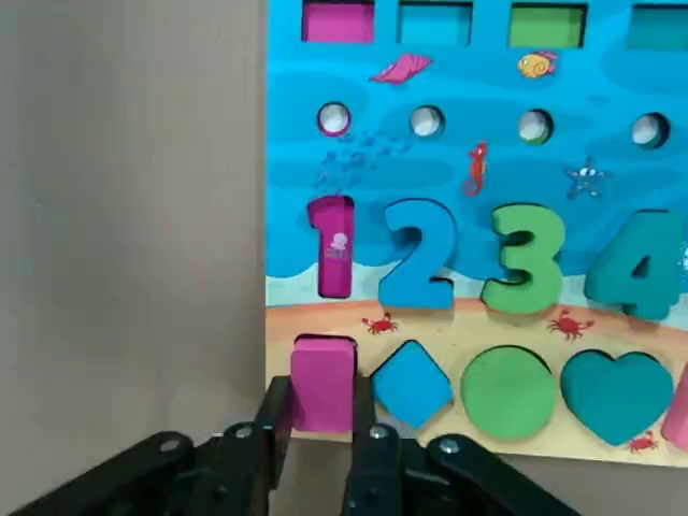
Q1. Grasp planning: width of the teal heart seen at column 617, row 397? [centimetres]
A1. 3.8

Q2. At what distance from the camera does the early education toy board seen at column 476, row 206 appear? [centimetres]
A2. 15.0

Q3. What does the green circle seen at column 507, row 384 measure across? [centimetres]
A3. 3.5

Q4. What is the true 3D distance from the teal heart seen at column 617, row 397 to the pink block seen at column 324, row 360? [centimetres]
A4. 11.1

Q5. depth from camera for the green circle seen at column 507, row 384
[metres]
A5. 0.157

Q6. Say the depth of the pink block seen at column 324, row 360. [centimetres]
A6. 14.8

